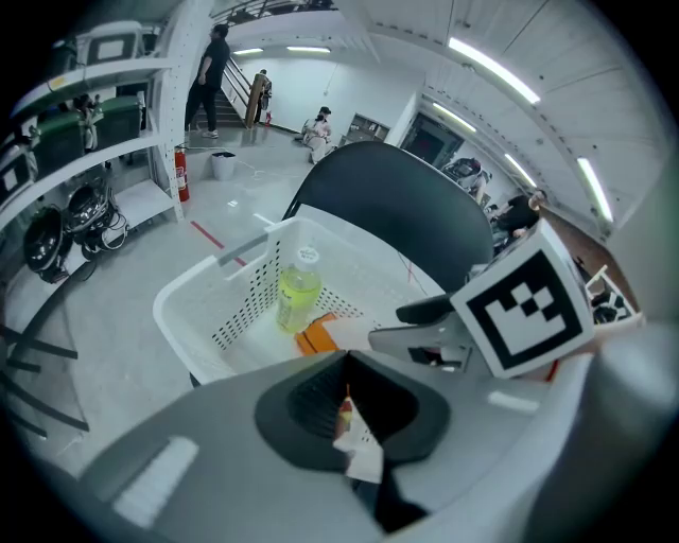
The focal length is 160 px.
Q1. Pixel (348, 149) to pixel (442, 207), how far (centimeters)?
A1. Best guess: 21.7 cm.

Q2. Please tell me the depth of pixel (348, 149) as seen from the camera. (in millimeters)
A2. 271 mm.

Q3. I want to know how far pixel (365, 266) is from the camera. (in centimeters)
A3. 26.7 cm, roughly.

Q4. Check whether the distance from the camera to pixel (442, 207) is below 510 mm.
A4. yes

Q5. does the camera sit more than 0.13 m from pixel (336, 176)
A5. yes

